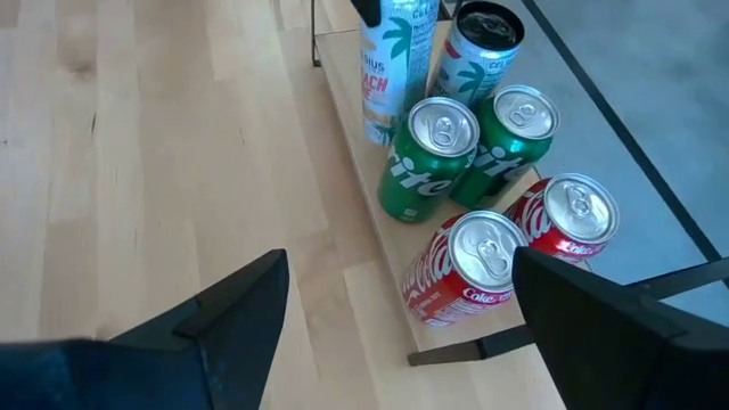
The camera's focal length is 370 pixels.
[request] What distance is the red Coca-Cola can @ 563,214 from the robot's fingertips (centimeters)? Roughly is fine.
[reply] 20 centimeters
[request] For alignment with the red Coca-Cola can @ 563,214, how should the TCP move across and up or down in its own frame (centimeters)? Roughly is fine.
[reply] right: 13 centimeters, down: 4 centimeters
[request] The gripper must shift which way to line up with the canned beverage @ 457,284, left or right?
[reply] right
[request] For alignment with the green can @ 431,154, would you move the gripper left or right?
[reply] right
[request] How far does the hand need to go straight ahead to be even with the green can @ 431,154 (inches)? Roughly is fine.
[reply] 7 inches
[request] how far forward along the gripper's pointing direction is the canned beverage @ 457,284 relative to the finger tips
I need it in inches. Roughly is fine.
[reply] 4 inches
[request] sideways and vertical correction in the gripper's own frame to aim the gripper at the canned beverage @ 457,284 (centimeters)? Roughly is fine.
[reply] right: 5 centimeters, down: 7 centimeters
